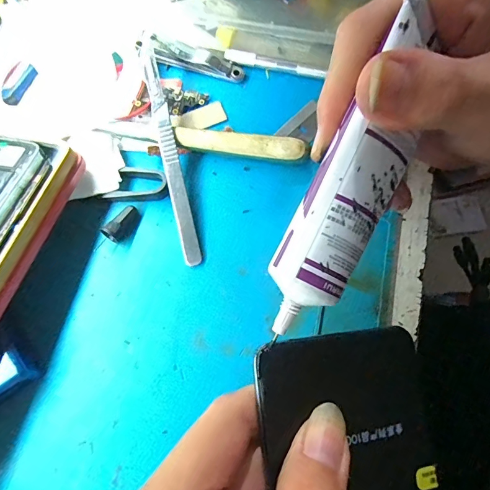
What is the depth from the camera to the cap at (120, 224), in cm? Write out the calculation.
Edges: (106, 237), (138, 210)
Physical span across the view ≈ 2.3 cm
Apparent span = √((138 - 106)² + (237 - 210)²) = 42 px
Focal length ≈ 380 px
Depth = focal length × physical span / apparent span = 380 × 2.3 / 42 = 20.8 cm
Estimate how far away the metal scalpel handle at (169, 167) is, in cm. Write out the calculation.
Edges: (144, 43), (195, 266)
Physical span across the view ≈ 13.0 cm
Apparent span = √((195 - 144)² + (266 - 43)²) = 229 px
Depth = focal length × physical span / apparent span = 380 × 13.0 / 229 = 21.6 cm
